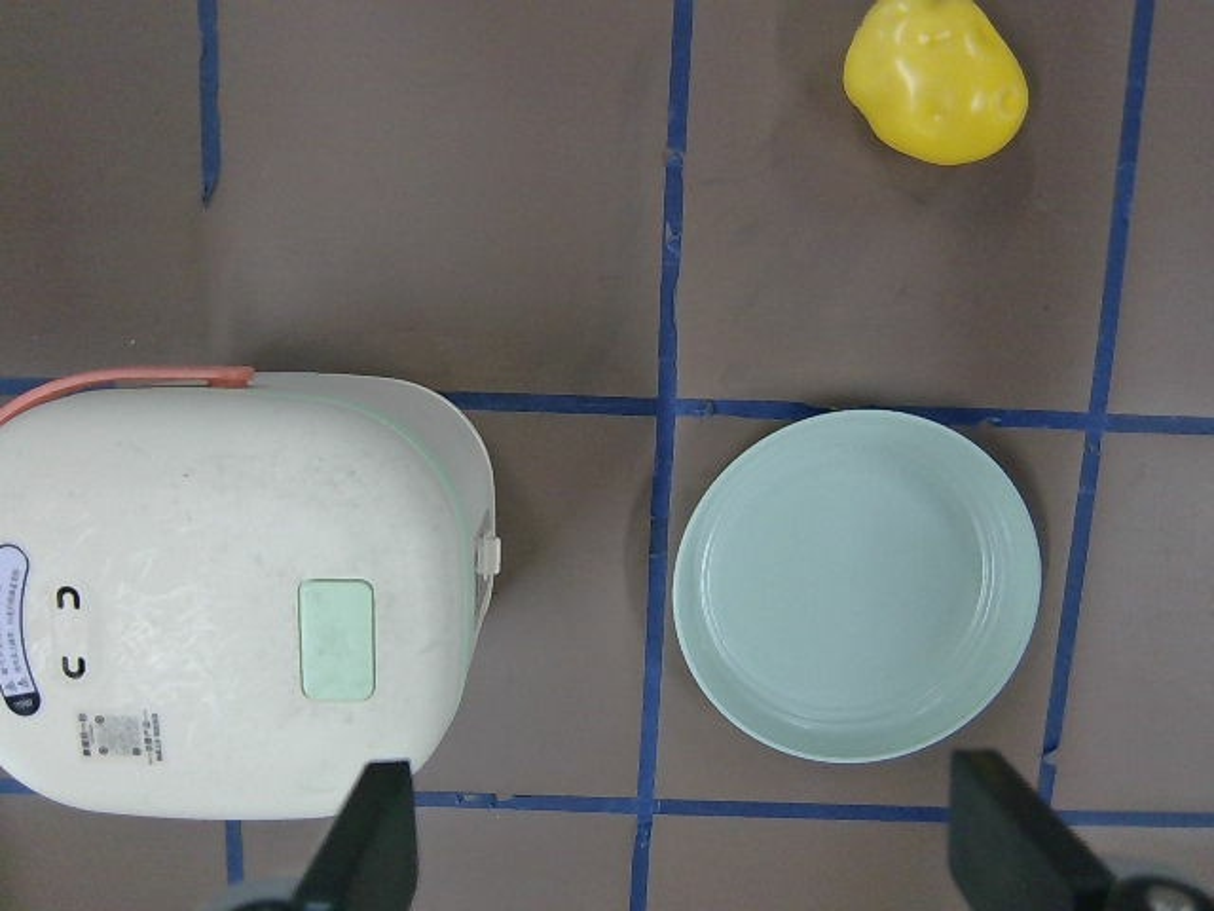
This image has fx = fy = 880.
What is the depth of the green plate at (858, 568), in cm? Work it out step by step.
Physical size ≈ 20.4 cm
Opposite edges: (674, 586), (1040, 586)
Size in pixels = 1040 - 674 = 366 px
Distance from the camera = focal length × physical size / size in pixels = 880 × 20.4 / 366 = 49.0 cm
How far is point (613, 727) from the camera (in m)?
0.518
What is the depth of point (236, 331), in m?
0.476
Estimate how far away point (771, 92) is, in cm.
45.6
